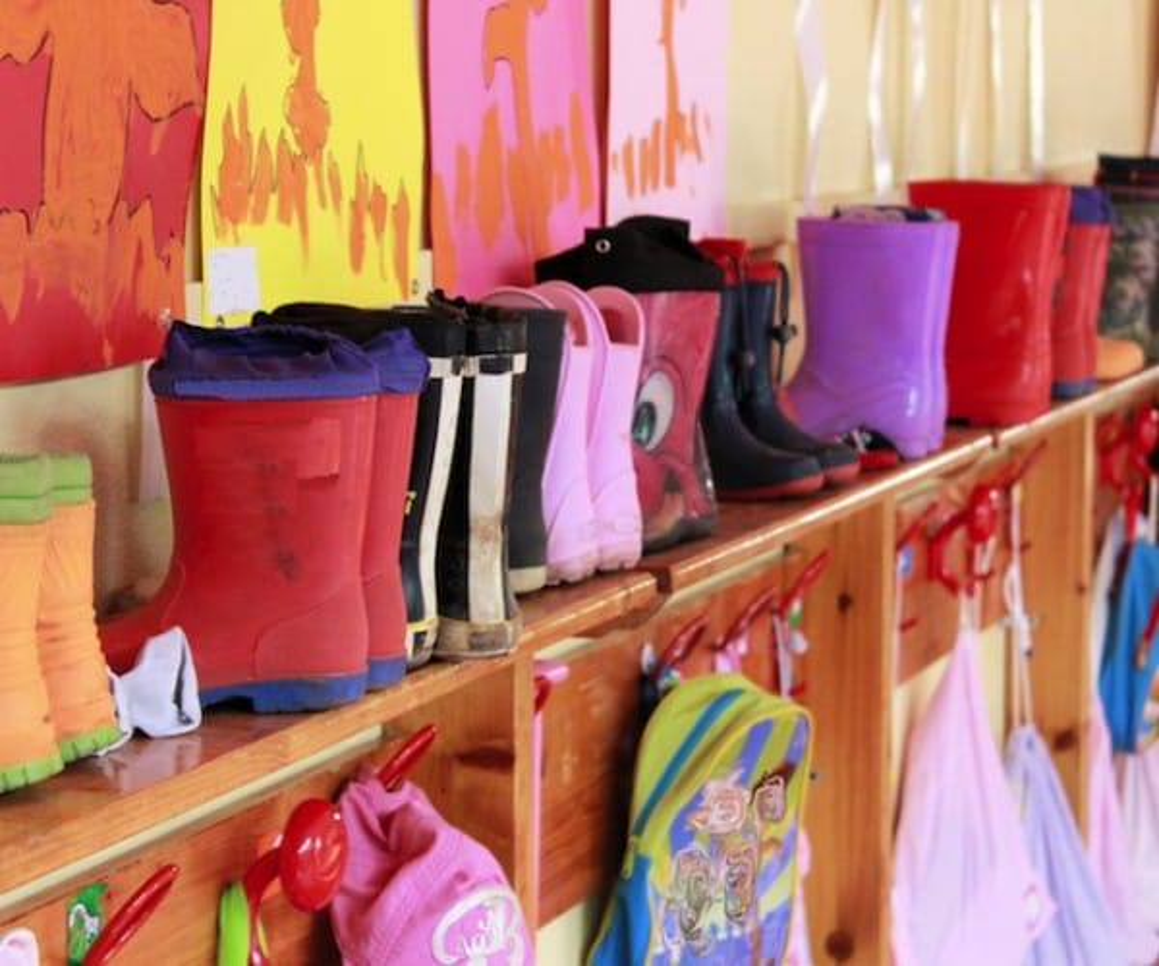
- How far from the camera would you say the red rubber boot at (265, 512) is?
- Roughly 2.06m.
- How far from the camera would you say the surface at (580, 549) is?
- Roughly 2.37m.
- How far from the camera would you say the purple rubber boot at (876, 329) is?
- Roughly 2.90m.
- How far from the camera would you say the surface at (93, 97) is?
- Roughly 2.13m.
